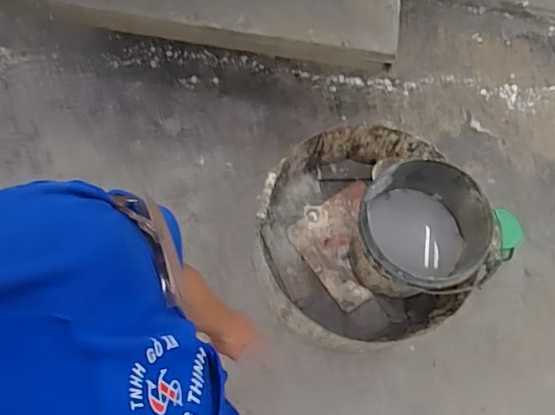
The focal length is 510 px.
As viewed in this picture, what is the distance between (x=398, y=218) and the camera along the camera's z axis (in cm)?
138.8

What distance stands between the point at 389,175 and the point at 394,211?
0.522 feet

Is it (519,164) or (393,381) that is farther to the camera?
(519,164)

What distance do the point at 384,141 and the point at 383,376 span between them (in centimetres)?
65.4

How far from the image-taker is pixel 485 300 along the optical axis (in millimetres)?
1521

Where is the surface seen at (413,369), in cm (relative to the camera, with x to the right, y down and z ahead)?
(37.9, 45.2, 143.4)

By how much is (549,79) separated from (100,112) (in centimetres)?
151.0

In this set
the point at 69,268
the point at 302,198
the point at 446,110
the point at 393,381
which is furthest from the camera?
the point at 446,110

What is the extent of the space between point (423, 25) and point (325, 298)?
1042 millimetres

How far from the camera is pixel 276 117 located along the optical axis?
5.655 feet

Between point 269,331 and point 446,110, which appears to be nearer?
point 269,331

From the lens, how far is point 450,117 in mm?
1722

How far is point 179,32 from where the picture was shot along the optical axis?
1.317 m

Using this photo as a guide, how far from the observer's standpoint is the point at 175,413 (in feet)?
0.978

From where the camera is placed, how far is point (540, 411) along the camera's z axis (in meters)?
1.448

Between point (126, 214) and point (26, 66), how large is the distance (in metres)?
1.533

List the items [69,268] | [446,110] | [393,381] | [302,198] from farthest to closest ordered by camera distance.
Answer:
[446,110] → [302,198] → [393,381] → [69,268]

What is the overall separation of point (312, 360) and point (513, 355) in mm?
591

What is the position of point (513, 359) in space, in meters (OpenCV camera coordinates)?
(0.683, 0.440, 1.487)

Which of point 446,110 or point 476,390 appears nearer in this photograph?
point 476,390

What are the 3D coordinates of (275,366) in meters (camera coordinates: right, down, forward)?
(-0.005, 0.436, 1.415)

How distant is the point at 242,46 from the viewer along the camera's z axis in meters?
1.334

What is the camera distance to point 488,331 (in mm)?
1499
